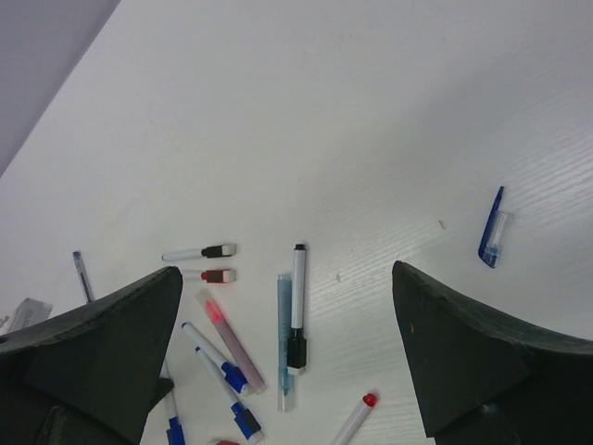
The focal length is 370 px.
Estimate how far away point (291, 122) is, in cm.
32.2
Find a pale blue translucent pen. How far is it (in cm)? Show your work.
Position in the image: (284, 282)
Edges: (285, 273), (286, 411)
Apparent size = sqrt((286 - 285)^2 + (411 - 273)^2) = 138 px
True size: about 11.9 cm
Depth = focal length * true size / apparent size = 370 * 11.9 / 138 = 31.9 cm
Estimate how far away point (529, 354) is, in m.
0.060
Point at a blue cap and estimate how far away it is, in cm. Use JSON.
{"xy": [235, 379], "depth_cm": 34.2}
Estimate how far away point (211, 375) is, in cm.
36.8
